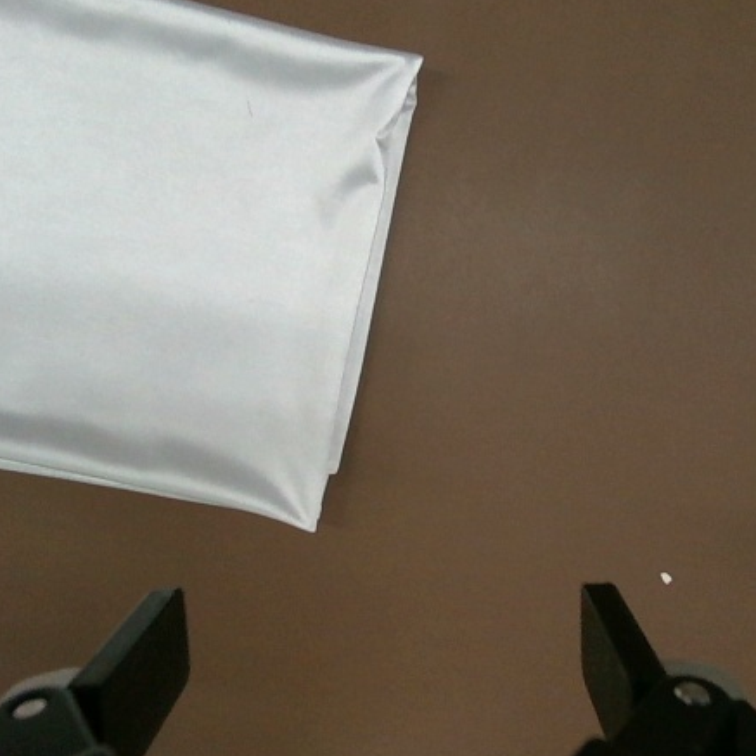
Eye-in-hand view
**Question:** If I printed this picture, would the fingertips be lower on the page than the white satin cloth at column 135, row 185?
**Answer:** Yes.

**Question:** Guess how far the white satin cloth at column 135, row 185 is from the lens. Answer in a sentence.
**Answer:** It's 474 millimeters away.

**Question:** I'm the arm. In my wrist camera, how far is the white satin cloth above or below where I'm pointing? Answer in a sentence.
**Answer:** Moving 139 millimeters up aligns it.

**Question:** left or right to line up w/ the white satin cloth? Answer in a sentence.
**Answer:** That's left.

